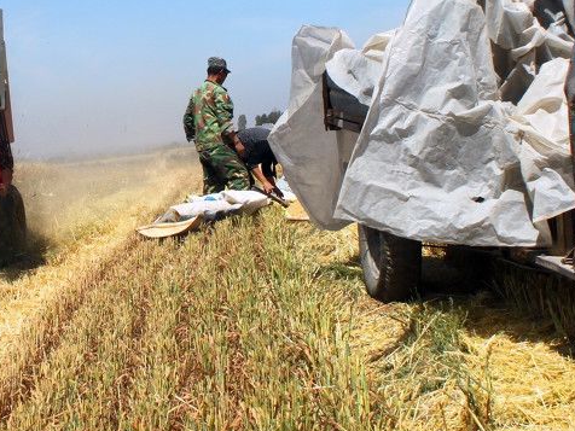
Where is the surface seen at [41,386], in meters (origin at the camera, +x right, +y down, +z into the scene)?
(-1.05, 0.74, 4.05)

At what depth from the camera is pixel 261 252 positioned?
726 cm

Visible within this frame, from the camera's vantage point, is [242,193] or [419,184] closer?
[419,184]

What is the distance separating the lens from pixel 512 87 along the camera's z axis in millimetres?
5257

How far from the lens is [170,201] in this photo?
46.4 feet

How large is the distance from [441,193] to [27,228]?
252 inches

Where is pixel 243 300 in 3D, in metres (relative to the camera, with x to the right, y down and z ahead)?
(-0.26, 0.48, 5.54)

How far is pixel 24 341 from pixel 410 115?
235 centimetres

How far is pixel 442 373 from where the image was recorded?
4.16m

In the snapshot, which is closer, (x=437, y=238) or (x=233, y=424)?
(x=233, y=424)

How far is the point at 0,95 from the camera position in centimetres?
890

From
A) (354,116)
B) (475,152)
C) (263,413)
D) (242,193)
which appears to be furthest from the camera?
(242,193)

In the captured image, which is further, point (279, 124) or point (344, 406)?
point (279, 124)

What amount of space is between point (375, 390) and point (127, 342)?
1452mm

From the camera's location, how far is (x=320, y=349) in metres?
4.31

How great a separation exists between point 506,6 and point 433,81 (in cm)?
68

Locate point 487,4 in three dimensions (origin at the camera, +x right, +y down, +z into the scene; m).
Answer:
(1.03, -1.11, 5.10)

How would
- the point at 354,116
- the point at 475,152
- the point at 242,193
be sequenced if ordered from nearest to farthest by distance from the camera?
the point at 475,152
the point at 354,116
the point at 242,193

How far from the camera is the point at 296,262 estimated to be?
6.82 meters

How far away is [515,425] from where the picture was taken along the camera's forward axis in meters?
3.64

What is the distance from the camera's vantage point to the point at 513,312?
5409mm

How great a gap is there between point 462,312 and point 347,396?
1750 millimetres

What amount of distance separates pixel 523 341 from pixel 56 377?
2.21m
